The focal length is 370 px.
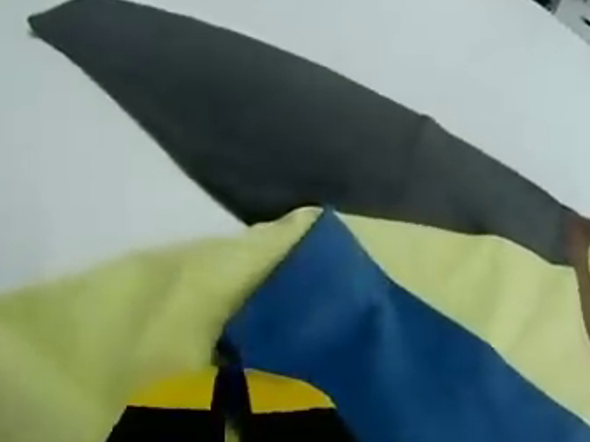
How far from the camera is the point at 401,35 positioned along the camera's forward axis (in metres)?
0.305

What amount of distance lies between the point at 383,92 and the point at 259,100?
0.089m

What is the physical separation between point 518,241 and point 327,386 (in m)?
0.136

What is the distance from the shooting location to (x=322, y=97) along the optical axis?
0.220 metres

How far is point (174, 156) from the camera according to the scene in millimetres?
174

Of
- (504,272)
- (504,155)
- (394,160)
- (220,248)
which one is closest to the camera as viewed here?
(220,248)

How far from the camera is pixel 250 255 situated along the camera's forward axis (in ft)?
0.442

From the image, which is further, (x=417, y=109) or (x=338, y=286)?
(x=417, y=109)

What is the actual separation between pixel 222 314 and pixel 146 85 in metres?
0.155

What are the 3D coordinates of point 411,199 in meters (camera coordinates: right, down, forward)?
(0.060, -0.011, 0.183)

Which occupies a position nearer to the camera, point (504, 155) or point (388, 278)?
point (388, 278)

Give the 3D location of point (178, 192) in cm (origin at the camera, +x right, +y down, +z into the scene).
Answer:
(-5.3, -1.3, 16.3)

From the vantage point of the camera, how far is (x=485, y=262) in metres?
0.165

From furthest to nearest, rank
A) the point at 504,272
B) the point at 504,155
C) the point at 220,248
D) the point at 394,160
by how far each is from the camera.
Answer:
the point at 504,155 > the point at 394,160 > the point at 504,272 > the point at 220,248

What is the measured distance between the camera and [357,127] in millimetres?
209

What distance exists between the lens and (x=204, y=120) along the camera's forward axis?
0.192 metres

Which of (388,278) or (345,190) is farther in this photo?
(345,190)

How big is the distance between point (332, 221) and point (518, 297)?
0.104 meters

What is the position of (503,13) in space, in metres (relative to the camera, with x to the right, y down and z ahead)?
(0.362, -0.330, 0.475)

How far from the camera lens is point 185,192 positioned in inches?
6.46

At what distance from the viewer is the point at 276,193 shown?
171 millimetres

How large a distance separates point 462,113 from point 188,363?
24.1 cm
